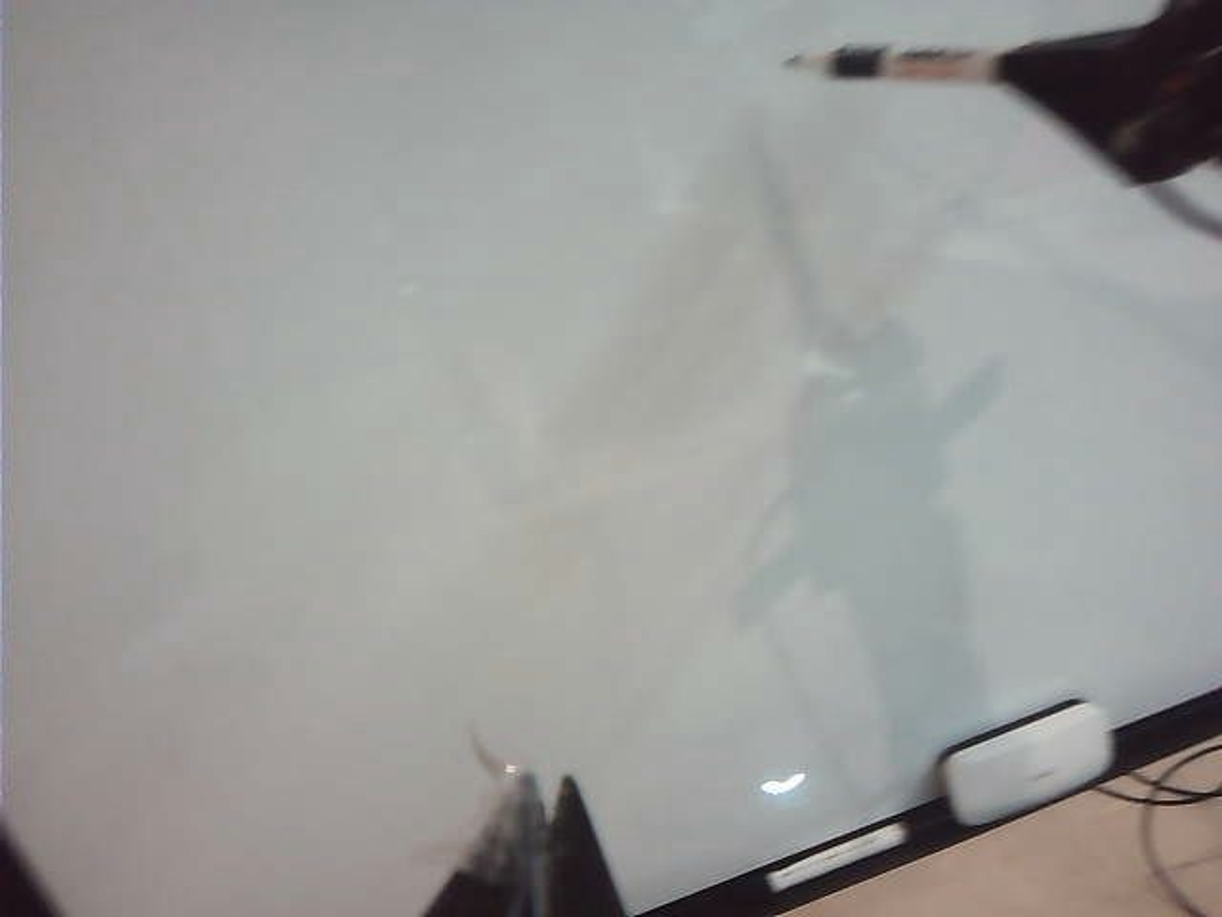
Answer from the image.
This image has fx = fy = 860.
**Question:** Which vertical rule-of-thirds line is the whiteboard at pixel (384, 383) nearer to: right or left?
**Answer:** Left.

**Question:** Would turning the camera to the left make the whiteboard at pixel (384, 383) drift toward the edge of the frame?
**Answer:** No.

